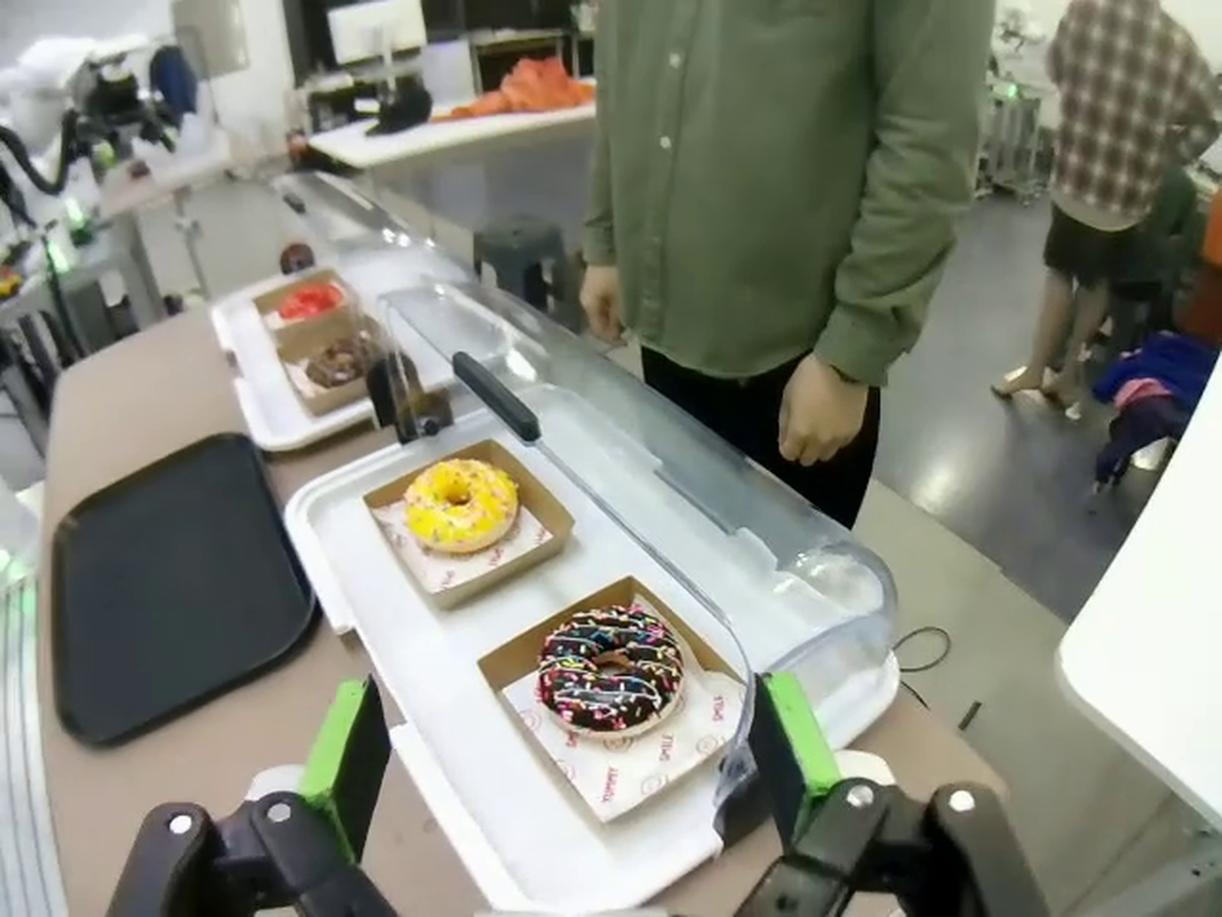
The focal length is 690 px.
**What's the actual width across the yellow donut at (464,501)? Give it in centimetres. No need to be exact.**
9

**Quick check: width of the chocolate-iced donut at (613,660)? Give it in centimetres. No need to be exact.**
9

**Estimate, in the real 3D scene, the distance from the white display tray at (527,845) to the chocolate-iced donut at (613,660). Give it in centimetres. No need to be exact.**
13

